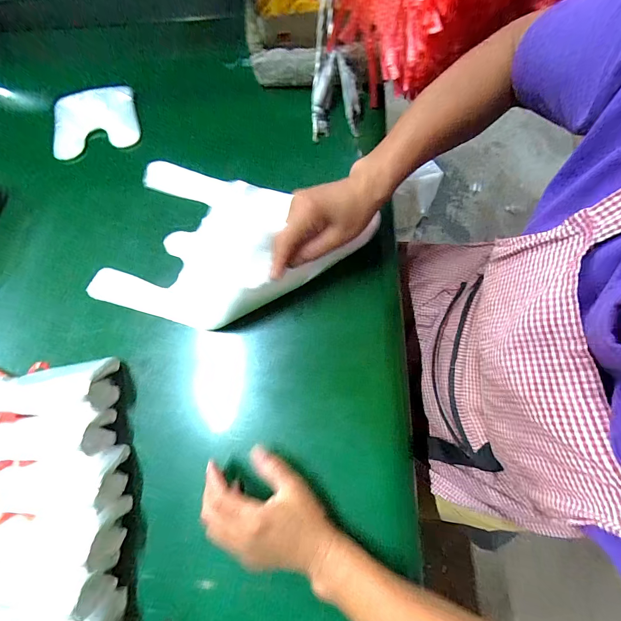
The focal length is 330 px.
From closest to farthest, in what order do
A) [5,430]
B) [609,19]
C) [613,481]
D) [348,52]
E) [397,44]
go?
1. [613,481]
2. [609,19]
3. [5,430]
4. [397,44]
5. [348,52]

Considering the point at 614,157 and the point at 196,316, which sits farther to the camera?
the point at 196,316

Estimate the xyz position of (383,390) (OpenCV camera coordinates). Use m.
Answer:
(0.089, 0.098, 0.405)

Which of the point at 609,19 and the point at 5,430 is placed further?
the point at 5,430

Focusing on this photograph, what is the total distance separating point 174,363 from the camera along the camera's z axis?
0.40 m

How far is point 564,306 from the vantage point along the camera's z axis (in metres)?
0.22

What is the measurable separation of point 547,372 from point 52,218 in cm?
60.1

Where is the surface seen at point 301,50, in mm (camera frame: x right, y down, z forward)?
(-11, -350, 445)

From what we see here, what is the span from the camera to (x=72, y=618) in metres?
0.28

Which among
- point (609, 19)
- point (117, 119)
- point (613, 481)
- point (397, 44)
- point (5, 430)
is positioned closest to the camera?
point (613, 481)

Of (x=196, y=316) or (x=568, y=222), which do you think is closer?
(x=568, y=222)

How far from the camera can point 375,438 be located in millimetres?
374

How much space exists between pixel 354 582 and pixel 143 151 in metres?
0.57

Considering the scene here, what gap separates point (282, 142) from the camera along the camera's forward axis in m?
0.61

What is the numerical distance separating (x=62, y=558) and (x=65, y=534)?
1.8 centimetres

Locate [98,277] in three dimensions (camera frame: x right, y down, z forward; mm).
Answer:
(-265, -41, 413)

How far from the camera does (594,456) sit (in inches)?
7.73

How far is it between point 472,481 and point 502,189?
1.09 meters

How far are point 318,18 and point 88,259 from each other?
1.412ft

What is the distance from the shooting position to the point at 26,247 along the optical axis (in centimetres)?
45.8

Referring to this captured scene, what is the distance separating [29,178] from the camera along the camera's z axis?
47.9cm

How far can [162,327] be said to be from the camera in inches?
15.97

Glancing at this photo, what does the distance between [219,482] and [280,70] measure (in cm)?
52.1
